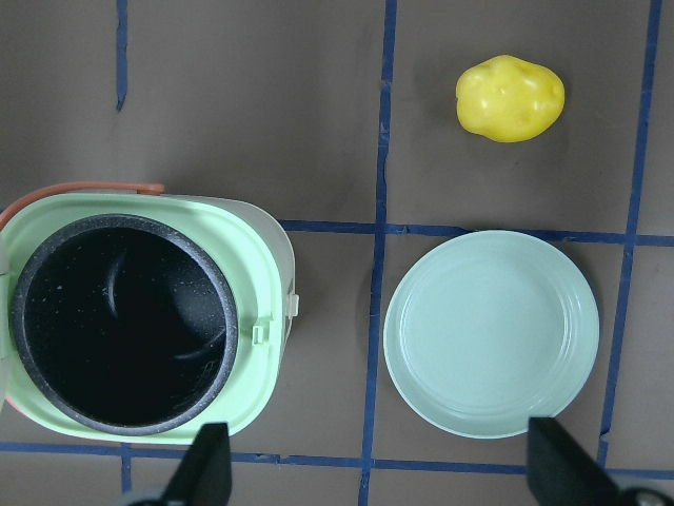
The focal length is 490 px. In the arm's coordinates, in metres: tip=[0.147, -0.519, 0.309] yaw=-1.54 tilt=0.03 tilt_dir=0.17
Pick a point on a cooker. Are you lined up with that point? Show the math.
Cooker: pixel (264, 253)
Spot straight below the gripper: (356, 291)
Offset right in the picture ≈ -0.059 m
Offset up in the picture ≈ 0.050 m
Picture right, in the arm's axes = (cos(yaw), sin(yaw)) = (cos(-1.54), sin(-1.54)) = (0.031, -1.000)
Picture up, in the arm's axes = (-sin(yaw), cos(yaw)) = (1.000, 0.031)
Move = offset right · picture right + offset up · picture up = -0.059 · (0.031, -1.000) + 0.050 · (1.000, 0.031) = (0.048, 0.061) m
New position = tip + move = (0.147, -0.519) + (0.048, 0.061) = (0.195, -0.458) m
Length of the move = √(0.048² + 0.061²) = 0.078 m
Lined up (within 0.02 m)? 0.078 ≥ 0.02, so no
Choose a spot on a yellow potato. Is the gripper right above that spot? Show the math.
Yellow potato: pixel (510, 97)
Spot straight below the gripper: (356, 291)
Offset right in the picture ≈ 0.128 m
Offset up in the picture ≈ 0.167 m
Picture right, in the arm's axes = (cos(yaw), sin(yaw)) = (cos(-1.54), sin(-1.54)) = (0.031, -1.000)
Picture up, in the arm's axes = (-sin(yaw), cos(yaw)) = (1.000, 0.031)
Move = offset right · picture right + offset up · picture up = 0.128 · (0.031, -1.000) + 0.167 · (1.000, 0.031) = (0.171, -0.123) m
New position = tip + move = (0.147, -0.519) + (0.171, -0.123) = (0.318, -0.642) m
Length of the move = √(0.171² + (-0.123)²) = 0.211 m
Lined up (within 0.02 m)? 0.211 ≥ 0.02, so no
